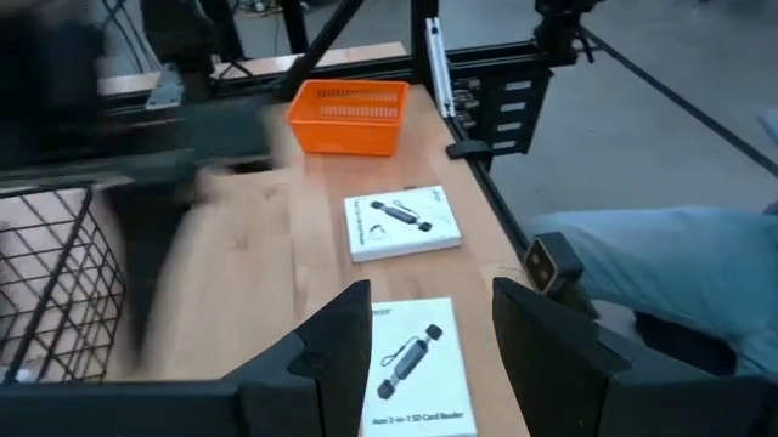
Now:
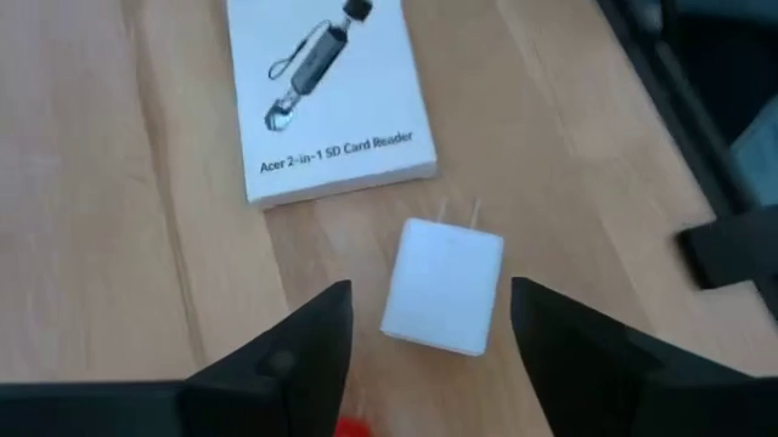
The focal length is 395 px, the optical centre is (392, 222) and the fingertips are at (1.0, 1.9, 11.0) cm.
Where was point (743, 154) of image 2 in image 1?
out of view
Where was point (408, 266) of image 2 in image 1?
out of view
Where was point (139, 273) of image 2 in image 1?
out of view
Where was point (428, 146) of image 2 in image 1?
[471, 422]
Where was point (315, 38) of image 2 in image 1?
[409, 345]
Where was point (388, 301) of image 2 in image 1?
out of view
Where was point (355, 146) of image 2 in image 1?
[430, 416]
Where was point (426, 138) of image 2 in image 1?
[470, 417]
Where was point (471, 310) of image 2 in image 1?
out of view
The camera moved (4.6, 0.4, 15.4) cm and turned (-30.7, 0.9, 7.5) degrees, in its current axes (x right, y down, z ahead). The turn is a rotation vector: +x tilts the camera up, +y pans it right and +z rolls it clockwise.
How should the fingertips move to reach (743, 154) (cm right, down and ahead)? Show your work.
In image 1: out of view, so can't triangulate
Depth ~ 16.7 cm
Right of the camera ~ 15.1 cm
Down from the camera ~ -2.9 cm
Offset = (right, down, depth) - fingertips = (15.1, -2.9, 16.7) - (1.0, 1.9, 11.0) = (14.1, -4.8, 5.7) cm
Between the fingers? no
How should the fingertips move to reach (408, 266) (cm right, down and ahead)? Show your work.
In image 1: out of view, so can't triangulate
Depth ~ 14.2 cm
Right of the camera = (x - centre x) * depth / focal length = (408 - 392) * 14.2 / 395 = 0.6 cm
Down from the camera = (y - centre y) * depth / focal length = (266 - 222) * 14.2 / 395 = 1.6 cm
Offset = (right, down, depth) - fingertips = (0.6, 1.6, 14.2) - (1.0, 1.9, 11.0) = (-0.4, -0.3, 3.2) cm
Between the fingers? no
